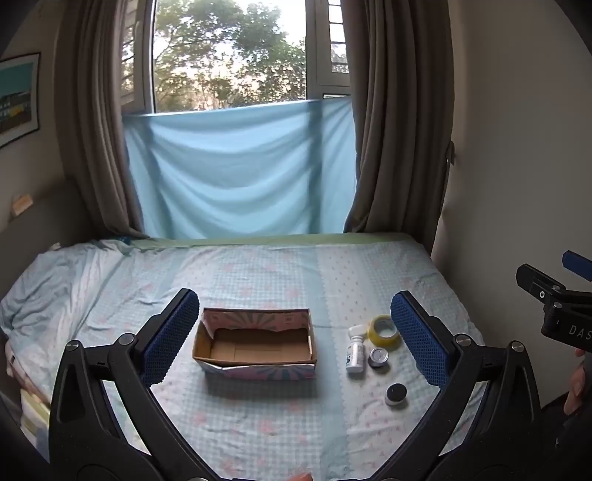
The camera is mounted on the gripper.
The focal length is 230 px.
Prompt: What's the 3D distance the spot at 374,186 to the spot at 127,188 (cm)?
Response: 130.6 cm

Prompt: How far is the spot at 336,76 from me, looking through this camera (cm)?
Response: 92.0 cm

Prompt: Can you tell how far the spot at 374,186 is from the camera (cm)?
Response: 97.4 cm

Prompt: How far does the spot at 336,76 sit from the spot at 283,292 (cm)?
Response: 100.0 cm

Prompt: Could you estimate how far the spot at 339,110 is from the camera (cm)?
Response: 100.3 cm

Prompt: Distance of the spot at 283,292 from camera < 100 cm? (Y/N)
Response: Y

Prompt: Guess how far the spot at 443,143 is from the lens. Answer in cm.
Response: 83.0 cm

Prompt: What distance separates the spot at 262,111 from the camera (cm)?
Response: 100.0 cm

